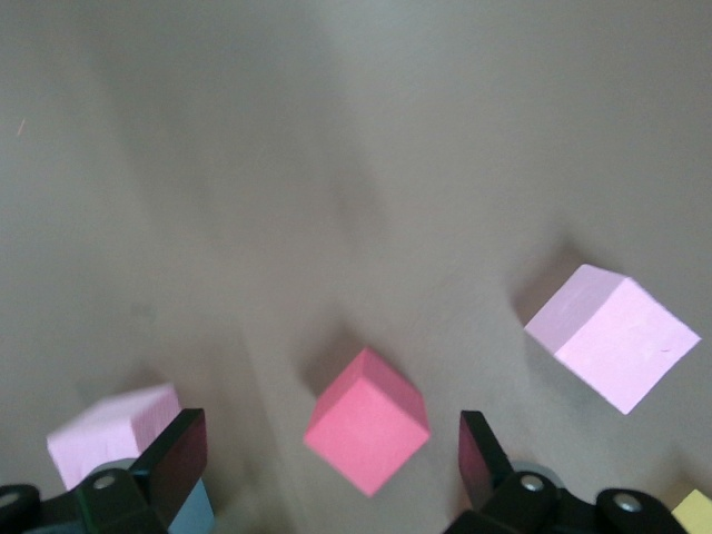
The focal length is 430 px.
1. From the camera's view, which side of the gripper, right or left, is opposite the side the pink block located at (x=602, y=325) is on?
left
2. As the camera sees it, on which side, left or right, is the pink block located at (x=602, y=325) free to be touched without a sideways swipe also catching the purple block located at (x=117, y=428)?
right
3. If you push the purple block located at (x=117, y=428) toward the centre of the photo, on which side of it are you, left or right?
left
